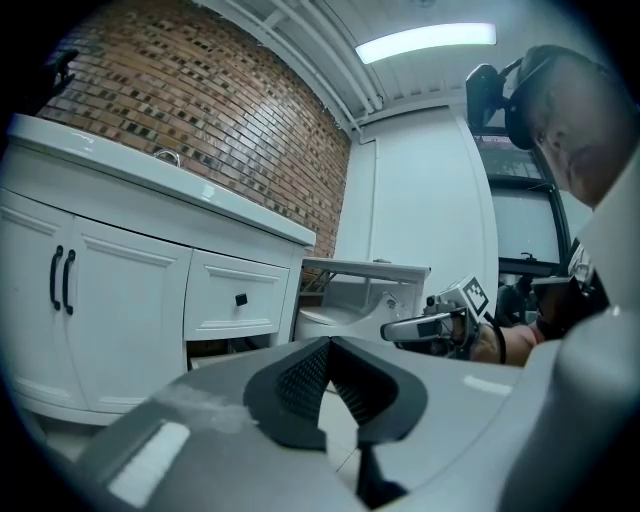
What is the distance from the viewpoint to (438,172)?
1088mm

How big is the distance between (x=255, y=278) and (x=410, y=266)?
1.871 feet

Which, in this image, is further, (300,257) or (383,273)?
(383,273)

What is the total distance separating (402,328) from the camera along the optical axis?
0.193m

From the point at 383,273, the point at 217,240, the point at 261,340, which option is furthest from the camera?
the point at 383,273

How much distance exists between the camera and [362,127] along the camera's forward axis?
1706mm

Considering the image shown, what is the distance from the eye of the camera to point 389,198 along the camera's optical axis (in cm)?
130.8

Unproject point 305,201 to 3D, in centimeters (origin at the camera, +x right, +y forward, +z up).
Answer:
(-14.2, 117.3, 46.3)

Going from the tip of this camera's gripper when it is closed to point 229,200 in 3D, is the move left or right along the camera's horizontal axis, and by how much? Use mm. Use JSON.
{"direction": "left", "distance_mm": 230}

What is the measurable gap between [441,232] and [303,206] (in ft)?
3.687

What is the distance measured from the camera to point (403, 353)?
0.070m

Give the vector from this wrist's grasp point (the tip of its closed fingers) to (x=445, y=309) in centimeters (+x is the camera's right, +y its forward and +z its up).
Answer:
(19.7, 9.5, -3.2)

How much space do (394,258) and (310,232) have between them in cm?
91.2

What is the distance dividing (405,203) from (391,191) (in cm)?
19.5

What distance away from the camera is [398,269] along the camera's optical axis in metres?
0.599

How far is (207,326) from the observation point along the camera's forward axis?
12.18 inches

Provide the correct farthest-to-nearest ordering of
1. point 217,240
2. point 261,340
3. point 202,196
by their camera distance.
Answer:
point 261,340 → point 217,240 → point 202,196

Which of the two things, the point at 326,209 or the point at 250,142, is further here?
the point at 326,209

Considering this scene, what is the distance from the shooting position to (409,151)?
1280 mm

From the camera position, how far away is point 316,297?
1.206 meters

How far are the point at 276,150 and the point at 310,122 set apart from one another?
0.604 meters

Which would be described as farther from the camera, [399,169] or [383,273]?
[399,169]

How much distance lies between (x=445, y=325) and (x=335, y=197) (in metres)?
1.499

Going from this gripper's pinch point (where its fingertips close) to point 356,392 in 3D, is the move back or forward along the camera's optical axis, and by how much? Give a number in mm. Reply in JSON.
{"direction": "back", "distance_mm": 38}

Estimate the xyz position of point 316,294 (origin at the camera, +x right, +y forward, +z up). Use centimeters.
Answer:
(-5.2, 117.1, -28.4)

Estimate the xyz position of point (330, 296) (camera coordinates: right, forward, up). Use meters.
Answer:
(0.068, 1.352, -0.347)

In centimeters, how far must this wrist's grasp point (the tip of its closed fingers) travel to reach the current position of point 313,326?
72.8
